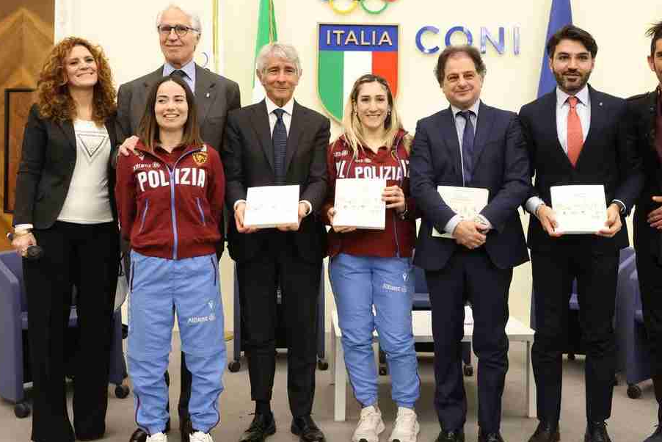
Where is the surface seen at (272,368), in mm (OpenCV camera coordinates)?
(-263, 673, 3236)

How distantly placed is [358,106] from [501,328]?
118 centimetres

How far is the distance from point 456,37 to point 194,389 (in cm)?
356

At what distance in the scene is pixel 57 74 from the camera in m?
3.26

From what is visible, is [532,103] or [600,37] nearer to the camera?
[532,103]

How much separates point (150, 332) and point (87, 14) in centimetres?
346

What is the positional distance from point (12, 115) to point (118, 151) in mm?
2908

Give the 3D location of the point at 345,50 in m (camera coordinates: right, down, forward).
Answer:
(0.11, -1.33, 5.43)

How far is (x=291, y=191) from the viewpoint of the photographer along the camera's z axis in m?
3.04

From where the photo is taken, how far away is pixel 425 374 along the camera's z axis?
4599 mm

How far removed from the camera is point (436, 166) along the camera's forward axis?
3070 mm

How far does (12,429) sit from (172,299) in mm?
1292

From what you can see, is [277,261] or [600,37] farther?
[600,37]

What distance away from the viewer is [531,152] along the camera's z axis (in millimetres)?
3080

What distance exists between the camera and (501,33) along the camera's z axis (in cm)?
540

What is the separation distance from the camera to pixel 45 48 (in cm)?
563

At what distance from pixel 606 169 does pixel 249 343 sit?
1.76 metres

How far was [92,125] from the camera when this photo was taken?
130 inches

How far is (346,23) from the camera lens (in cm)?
541

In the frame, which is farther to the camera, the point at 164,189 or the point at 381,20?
the point at 381,20

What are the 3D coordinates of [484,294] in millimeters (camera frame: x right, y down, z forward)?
(662, 319, 3004)
